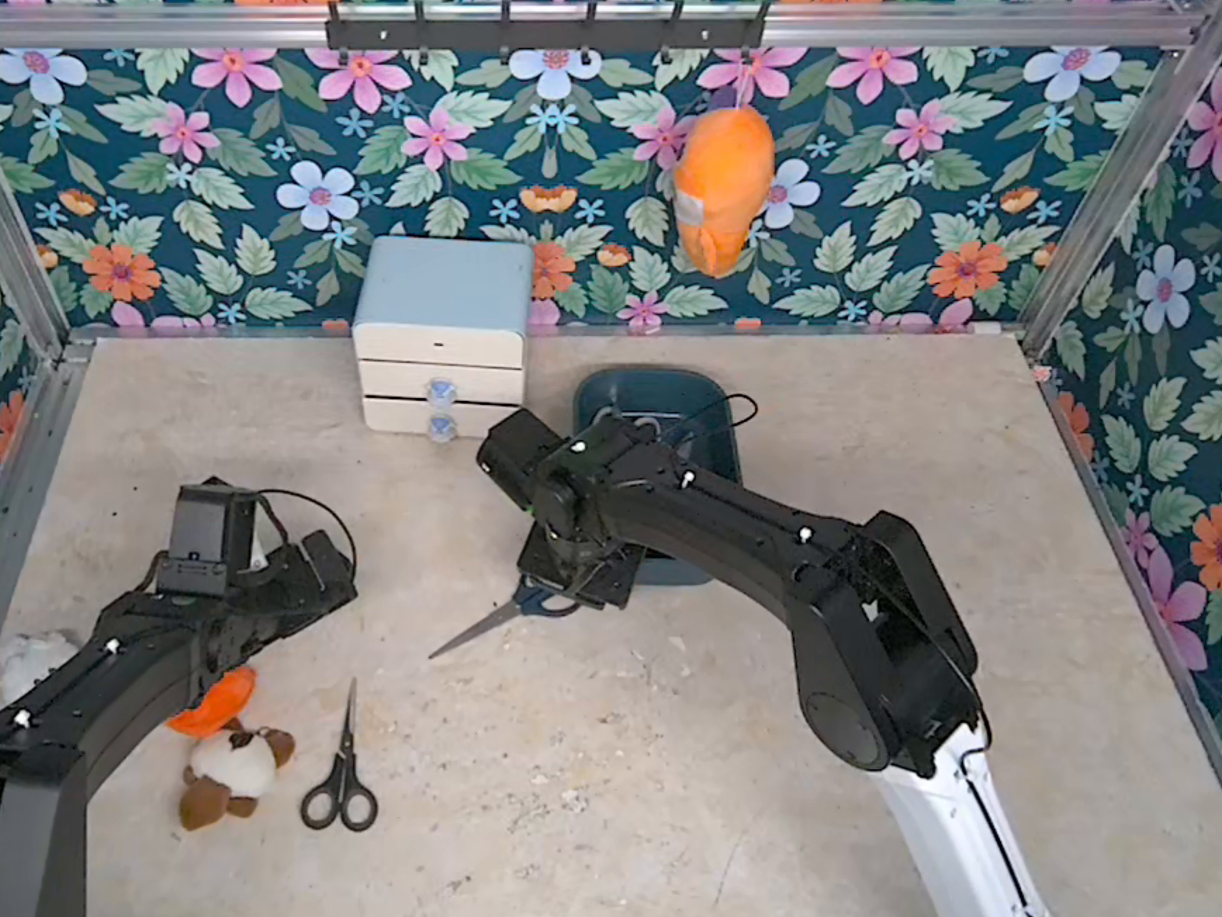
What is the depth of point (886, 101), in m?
1.04
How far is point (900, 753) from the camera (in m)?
0.59
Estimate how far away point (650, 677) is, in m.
0.95
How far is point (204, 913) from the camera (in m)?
0.83
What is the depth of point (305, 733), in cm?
92.1
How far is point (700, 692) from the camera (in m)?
0.95
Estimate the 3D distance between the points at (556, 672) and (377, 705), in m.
0.17
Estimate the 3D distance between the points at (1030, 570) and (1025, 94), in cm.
47.6
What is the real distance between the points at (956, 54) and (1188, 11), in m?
0.19
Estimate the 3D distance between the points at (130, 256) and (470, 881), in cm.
77.4
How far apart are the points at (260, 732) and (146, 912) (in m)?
0.16
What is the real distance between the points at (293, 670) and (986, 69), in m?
0.89
